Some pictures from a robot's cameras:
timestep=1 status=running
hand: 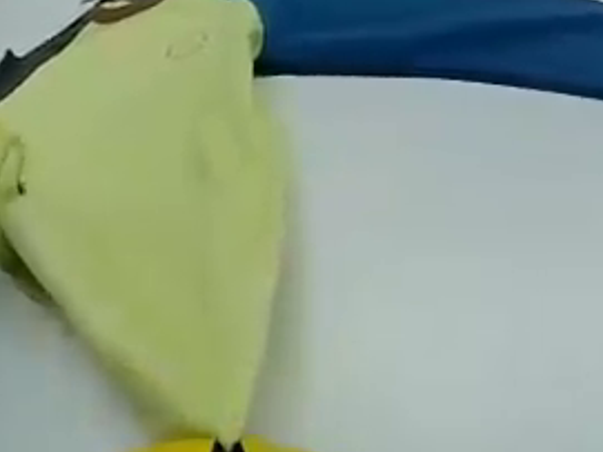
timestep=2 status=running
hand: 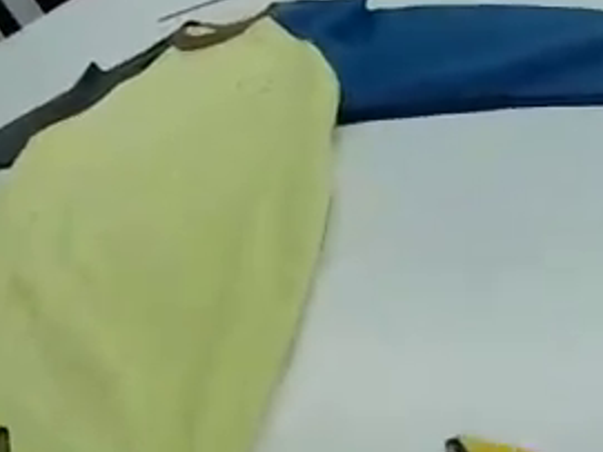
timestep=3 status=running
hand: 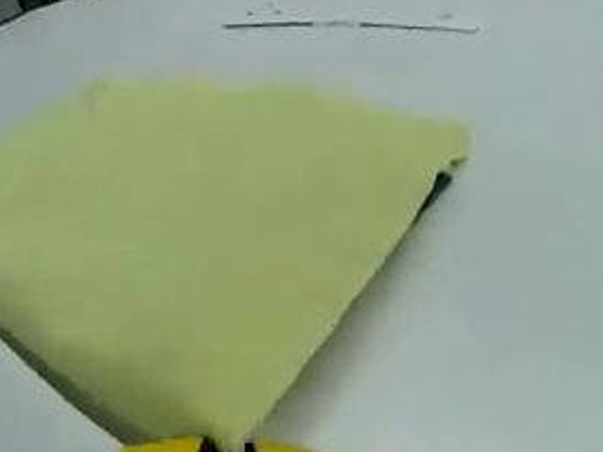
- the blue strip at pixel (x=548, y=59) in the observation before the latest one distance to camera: 0.233 m
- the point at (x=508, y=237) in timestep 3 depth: 0.177 m
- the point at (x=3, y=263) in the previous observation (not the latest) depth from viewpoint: 0.295 m
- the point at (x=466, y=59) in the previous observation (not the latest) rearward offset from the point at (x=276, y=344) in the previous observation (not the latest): 0.081 m
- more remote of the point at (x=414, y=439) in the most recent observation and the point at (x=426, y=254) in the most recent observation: the point at (x=426, y=254) in the most recent observation
